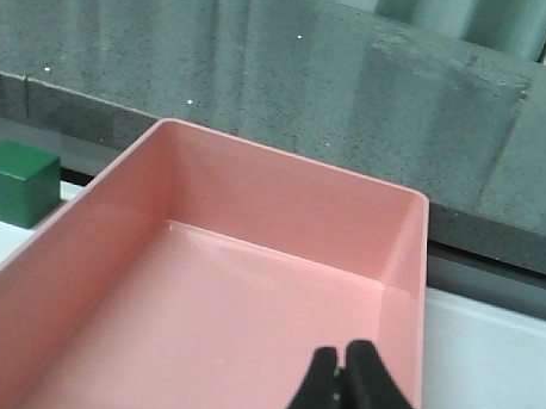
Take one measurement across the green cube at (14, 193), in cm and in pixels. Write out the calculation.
Real size ≈ 7.3 cm
Endpoints: (14, 141), (14, 224)
Apparent size = 224 - 141 = 83 px
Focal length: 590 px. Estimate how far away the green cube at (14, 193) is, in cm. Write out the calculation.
Depth = focal length * real size / apparent size = 590 * 7.3 / 83 = 51.9 cm
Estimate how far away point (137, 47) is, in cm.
64.1
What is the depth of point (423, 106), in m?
0.730
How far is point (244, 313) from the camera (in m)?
0.476
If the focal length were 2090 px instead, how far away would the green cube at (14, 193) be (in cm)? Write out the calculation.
Depth = focal length * real size / apparent size = 2090 * 7.3 / 83 = 183.8 cm
